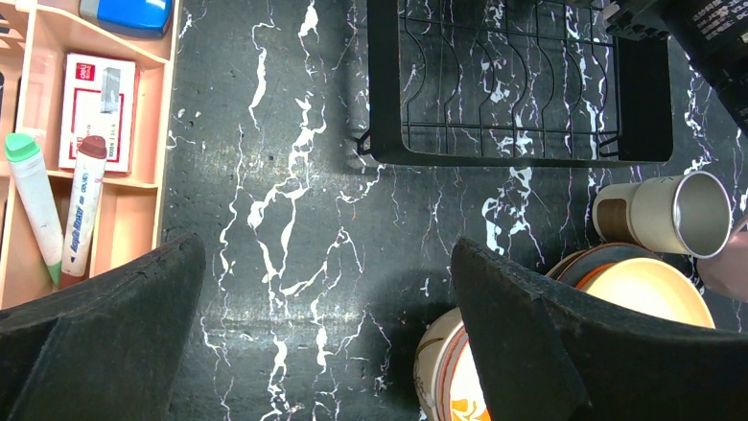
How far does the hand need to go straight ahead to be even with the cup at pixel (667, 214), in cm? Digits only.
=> 13
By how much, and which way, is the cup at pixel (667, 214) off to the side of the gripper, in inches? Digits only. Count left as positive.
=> -11
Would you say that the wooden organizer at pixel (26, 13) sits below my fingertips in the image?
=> no
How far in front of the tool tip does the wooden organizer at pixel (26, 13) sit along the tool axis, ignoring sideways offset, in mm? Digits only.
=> 114
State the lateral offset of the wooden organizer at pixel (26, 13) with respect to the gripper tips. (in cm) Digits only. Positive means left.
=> 15
